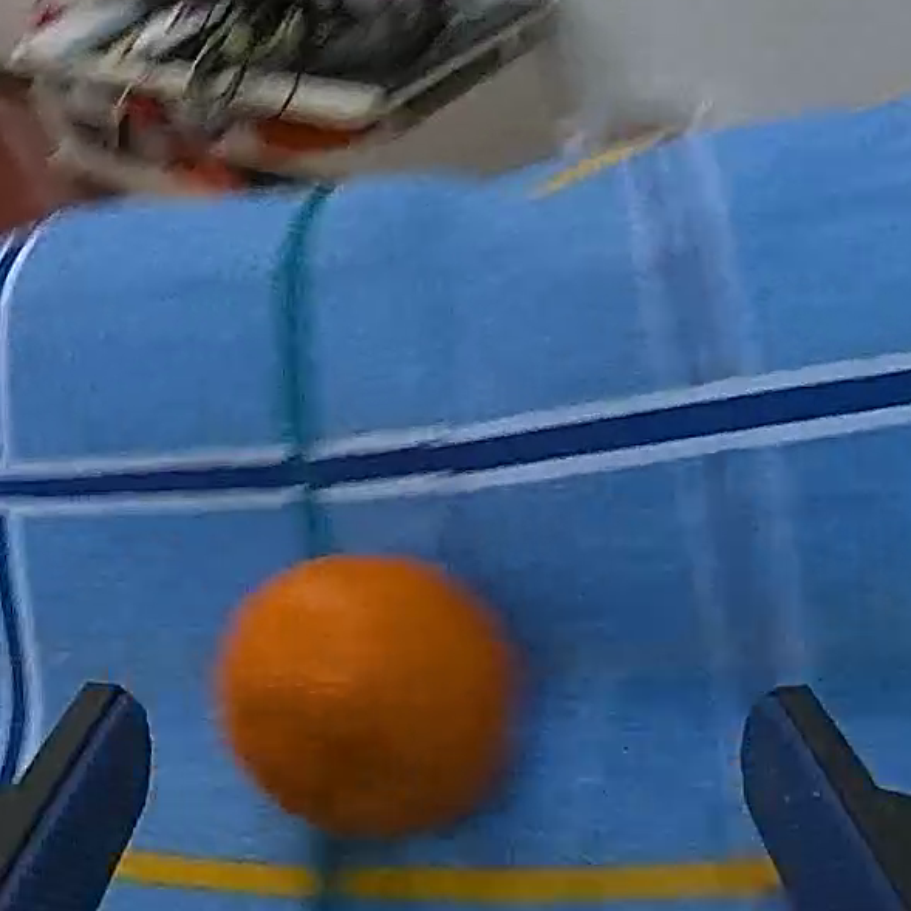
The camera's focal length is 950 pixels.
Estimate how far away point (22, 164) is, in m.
2.833
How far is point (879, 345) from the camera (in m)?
0.139
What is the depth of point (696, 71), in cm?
123.0
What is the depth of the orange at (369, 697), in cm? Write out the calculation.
Physical size ≈ 4.7 cm
Opposite edges: (215, 697), (517, 697)
Size in pixels = 517 − 215 = 302 px
Depth = focal length × physical size / size in pixels = 950 × 4.7 / 302 = 14.8 cm
